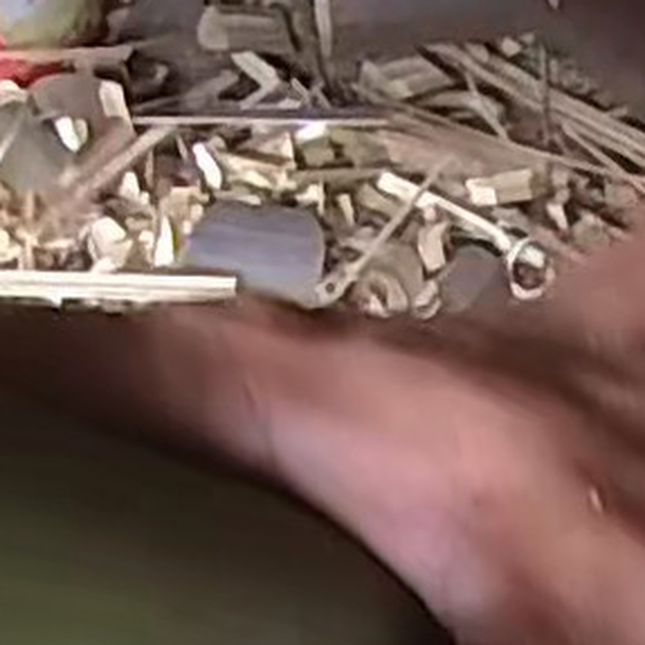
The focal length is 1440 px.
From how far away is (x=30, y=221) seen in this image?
634 mm

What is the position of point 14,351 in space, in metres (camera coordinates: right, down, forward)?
(-0.036, 0.003, 0.164)

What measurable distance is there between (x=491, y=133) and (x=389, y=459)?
0.528 metres

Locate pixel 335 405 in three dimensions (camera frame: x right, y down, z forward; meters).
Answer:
(0.002, 0.010, 0.174)

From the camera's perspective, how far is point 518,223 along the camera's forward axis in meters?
0.664

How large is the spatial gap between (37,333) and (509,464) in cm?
5.8

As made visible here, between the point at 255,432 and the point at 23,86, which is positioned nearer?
the point at 255,432

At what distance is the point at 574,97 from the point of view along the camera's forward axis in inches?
27.88

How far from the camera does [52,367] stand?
16.5 centimetres

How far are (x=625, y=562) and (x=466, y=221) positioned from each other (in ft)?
1.643

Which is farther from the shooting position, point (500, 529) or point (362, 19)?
point (362, 19)

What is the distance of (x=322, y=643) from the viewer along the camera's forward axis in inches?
5.82

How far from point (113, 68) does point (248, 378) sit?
51.1 cm

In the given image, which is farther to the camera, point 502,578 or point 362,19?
point 362,19

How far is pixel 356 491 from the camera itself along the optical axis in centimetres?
17.1

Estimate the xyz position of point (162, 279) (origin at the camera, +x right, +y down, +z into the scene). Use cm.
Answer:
(-6.9, -1.8, 61.8)

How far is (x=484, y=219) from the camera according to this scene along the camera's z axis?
662 mm

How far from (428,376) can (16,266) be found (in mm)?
470

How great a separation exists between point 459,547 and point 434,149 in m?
0.520

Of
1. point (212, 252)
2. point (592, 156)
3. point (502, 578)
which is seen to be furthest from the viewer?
point (592, 156)

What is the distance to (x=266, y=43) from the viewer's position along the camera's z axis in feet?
2.316

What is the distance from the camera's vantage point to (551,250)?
0.659 metres

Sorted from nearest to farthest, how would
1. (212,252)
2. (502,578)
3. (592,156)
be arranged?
(502,578), (212,252), (592,156)
